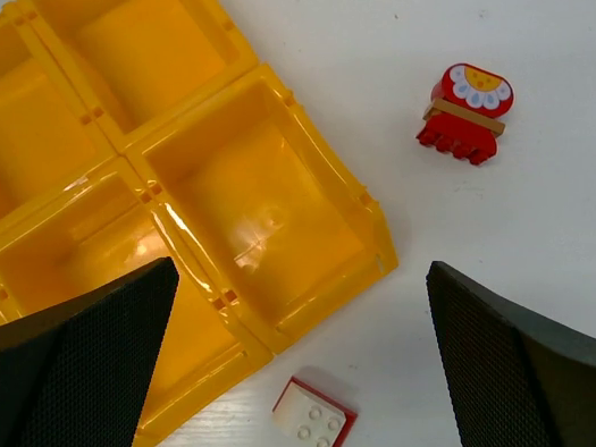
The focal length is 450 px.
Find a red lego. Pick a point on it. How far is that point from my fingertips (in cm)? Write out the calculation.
Where the fingertips would meet: pixel (299, 266), depth ~ 14.9 cm
Red lego: pixel (471, 97), depth ~ 37.0 cm
Ahead = object depth - fingertip depth = 37.0 - 14.9 = 22.1 cm
Right of the fingertips ~ 13.5 cm
Down from the fingertips ~ -11.5 cm
Total distance = sqrt(ahead**2 + right**2 + down**2) = sqrt(22.1**2 + 13.5**2 + (-11.5)**2) = 28.3 cm
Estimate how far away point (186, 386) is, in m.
0.33
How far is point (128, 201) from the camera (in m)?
0.36
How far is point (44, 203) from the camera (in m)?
0.30
